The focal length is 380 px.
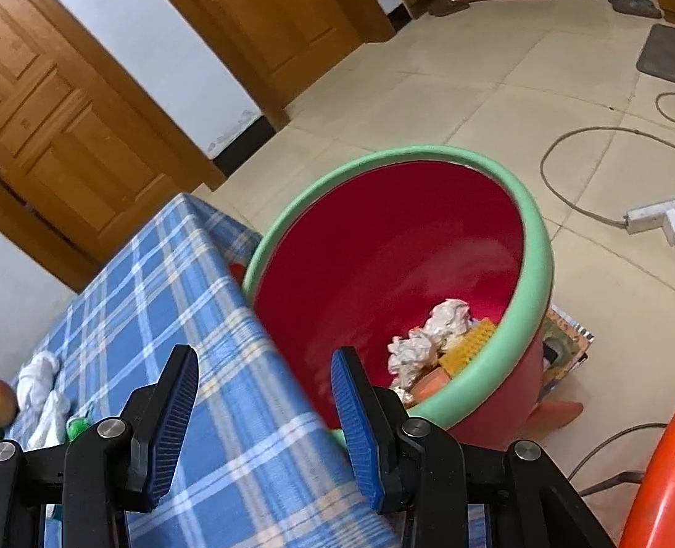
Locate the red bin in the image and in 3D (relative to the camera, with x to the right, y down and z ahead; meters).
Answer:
[399,267], at (0.068, -0.007, 0.412)

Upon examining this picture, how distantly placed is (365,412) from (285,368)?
0.460 feet

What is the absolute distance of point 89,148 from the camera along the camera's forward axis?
156.0cm

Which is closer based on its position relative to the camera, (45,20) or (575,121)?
(575,121)

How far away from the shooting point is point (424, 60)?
1.565 meters

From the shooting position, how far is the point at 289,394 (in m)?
0.204

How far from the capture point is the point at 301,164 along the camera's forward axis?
153.6 centimetres

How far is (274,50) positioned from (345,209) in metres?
1.910

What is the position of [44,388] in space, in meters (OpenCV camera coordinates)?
(-0.330, 0.141, 0.330)

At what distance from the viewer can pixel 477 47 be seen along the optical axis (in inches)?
55.98

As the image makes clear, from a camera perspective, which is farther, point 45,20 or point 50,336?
point 45,20

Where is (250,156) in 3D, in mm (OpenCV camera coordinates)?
(-428, -594, 1831)

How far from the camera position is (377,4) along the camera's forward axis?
1786 mm

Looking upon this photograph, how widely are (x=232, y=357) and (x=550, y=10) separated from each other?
2.069 meters

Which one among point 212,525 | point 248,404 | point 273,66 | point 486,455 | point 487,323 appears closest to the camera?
point 486,455

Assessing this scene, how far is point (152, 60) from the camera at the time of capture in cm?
135.3

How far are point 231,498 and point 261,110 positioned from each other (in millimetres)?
1867

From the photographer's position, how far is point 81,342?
0.376 metres
